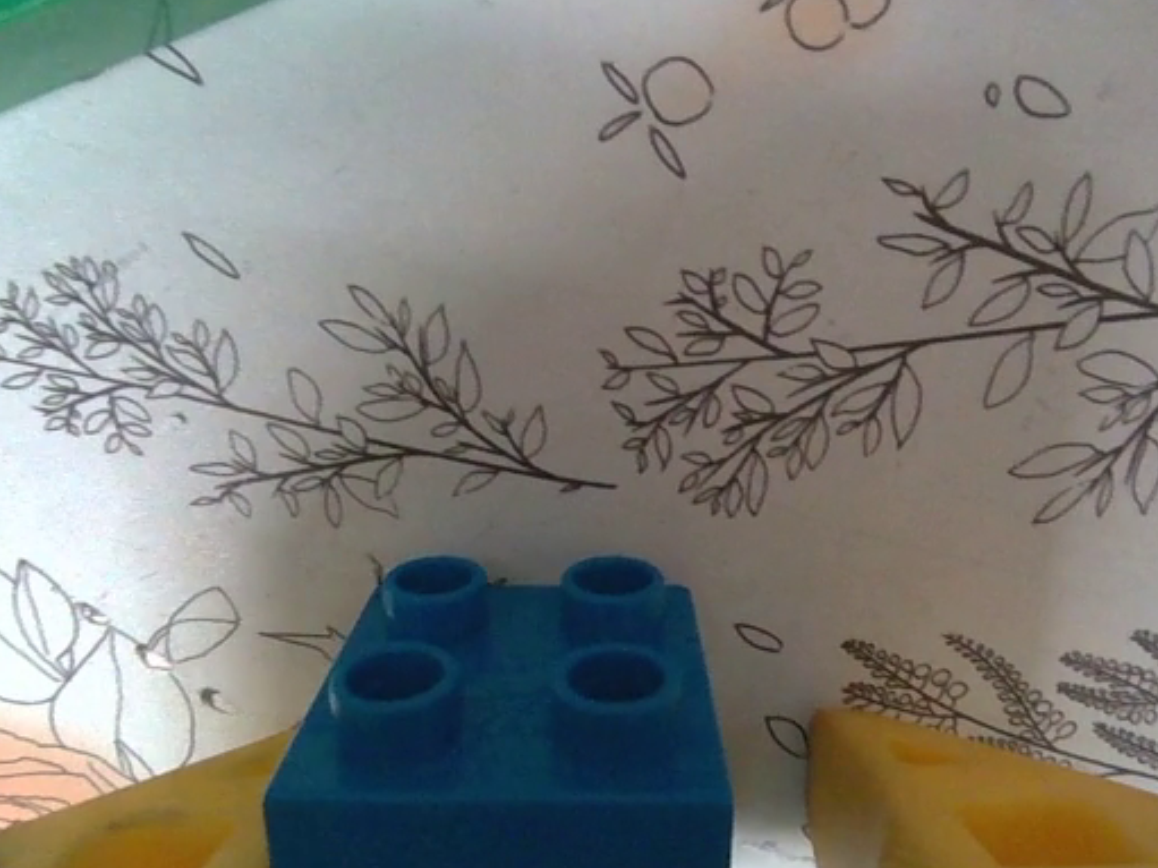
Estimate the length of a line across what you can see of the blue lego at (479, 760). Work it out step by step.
Actual span ≈ 3.3 cm
Edges: (284, 760), (724, 760)
Span in the image = 724 − 284 = 440 px
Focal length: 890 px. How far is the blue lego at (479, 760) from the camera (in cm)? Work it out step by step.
Depth = focal length × actual span / span in the image = 890 × 3.3 / 440 = 6.7 cm
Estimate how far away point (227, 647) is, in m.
0.090
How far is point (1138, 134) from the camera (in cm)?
7.5
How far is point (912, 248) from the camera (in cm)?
7.8
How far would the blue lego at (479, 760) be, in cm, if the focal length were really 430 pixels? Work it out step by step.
Depth = focal length × actual span / span in the image = 430 × 3.3 / 440 = 3.2 cm
